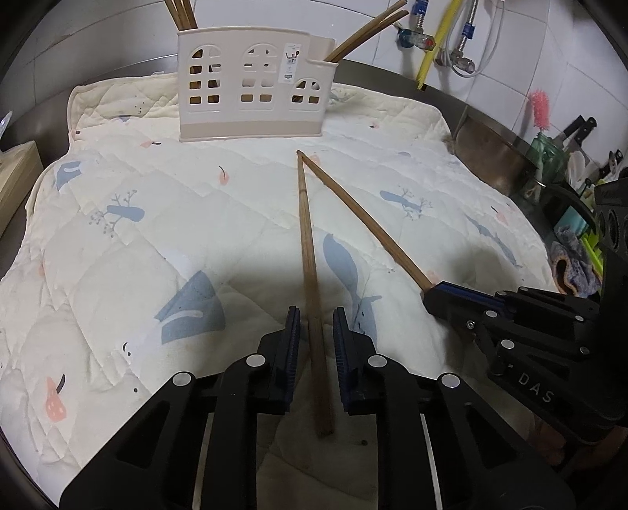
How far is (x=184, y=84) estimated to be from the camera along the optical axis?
190mm

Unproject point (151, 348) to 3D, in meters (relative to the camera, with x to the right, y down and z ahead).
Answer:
(-0.084, 0.048, 0.095)

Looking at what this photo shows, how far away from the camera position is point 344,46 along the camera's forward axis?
208 millimetres

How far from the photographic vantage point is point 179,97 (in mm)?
201

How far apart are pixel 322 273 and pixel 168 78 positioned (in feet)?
1.116

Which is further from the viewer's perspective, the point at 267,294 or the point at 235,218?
the point at 235,218

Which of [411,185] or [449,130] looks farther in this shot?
[449,130]

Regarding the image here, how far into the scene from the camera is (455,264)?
0.586ft

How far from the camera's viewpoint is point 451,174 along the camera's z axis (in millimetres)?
315

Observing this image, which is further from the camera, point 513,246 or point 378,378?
point 513,246

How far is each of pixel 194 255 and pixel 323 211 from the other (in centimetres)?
10.2

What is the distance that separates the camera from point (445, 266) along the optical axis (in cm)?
17.5

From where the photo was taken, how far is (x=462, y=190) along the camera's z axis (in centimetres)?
28.6

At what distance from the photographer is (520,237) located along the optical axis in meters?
0.246

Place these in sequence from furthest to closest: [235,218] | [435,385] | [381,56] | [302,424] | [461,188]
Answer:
[381,56] > [461,188] > [235,218] > [302,424] > [435,385]

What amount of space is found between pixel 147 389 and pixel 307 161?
23.3 centimetres

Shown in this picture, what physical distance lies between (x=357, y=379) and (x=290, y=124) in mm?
291

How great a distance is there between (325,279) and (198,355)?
3.35 inches

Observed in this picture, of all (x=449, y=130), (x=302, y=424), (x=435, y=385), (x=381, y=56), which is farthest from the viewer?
(x=449, y=130)

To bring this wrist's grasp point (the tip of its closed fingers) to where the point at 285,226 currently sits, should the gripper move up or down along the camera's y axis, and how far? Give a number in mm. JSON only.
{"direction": "up", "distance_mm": 54}

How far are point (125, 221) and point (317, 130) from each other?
0.256 meters

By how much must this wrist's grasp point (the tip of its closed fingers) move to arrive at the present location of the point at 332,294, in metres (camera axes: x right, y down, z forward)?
(0.009, -0.011, 0.009)

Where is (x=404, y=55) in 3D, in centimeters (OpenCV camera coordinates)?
(18.1, -40.6, 34.5)

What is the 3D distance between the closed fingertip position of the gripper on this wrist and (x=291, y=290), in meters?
0.020

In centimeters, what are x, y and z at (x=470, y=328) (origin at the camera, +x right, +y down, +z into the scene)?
(8.6, 4.2, 11.0)

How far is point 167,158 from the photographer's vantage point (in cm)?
21.0

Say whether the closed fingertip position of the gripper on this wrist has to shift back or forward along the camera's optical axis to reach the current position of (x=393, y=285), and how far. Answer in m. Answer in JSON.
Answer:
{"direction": "forward", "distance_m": 0.022}
